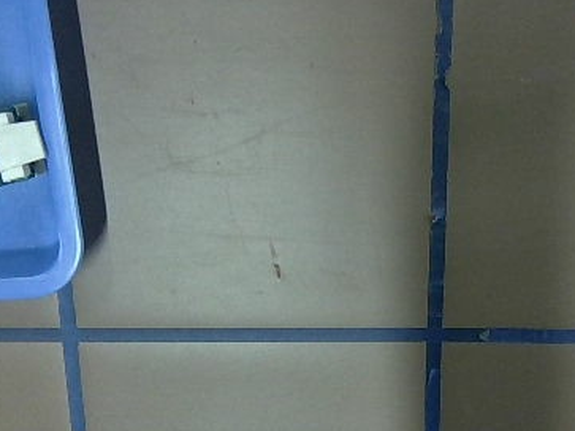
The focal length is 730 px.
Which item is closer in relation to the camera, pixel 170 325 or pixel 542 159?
pixel 542 159

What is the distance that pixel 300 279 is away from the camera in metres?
0.477

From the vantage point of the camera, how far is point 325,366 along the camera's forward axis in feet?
1.608

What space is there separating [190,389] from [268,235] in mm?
121

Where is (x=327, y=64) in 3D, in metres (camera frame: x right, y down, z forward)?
(0.024, -0.091, 0.442)

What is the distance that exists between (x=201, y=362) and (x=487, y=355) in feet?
0.624

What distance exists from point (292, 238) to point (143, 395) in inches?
5.95

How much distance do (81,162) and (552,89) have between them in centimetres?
29.2

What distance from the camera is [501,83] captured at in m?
0.435

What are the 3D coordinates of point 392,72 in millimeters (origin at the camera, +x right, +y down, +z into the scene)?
(63, -86, 439)

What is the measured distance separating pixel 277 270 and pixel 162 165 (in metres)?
0.098

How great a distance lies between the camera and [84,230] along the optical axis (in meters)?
0.481

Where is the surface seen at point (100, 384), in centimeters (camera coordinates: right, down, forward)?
(-12.5, 11.4, 50.7)

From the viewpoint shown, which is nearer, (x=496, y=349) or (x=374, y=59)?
(x=374, y=59)

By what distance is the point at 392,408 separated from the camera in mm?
494

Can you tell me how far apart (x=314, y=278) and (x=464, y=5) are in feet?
0.630

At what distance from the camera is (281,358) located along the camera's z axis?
49.1cm

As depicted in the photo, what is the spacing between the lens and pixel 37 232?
1.575ft

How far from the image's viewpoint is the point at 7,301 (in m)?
0.497

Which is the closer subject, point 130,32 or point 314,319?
point 130,32

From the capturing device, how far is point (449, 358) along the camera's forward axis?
0.481 m
